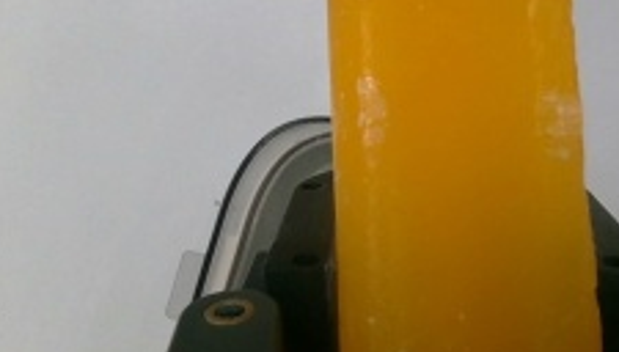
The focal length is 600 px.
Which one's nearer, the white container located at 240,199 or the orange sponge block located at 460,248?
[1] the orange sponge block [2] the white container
1
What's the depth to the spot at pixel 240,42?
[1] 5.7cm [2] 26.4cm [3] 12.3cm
2
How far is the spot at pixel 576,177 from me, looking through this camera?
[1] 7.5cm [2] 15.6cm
1
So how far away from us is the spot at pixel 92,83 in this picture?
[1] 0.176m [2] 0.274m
2
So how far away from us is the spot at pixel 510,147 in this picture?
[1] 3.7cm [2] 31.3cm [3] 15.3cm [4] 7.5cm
4
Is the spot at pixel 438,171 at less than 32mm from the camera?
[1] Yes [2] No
2
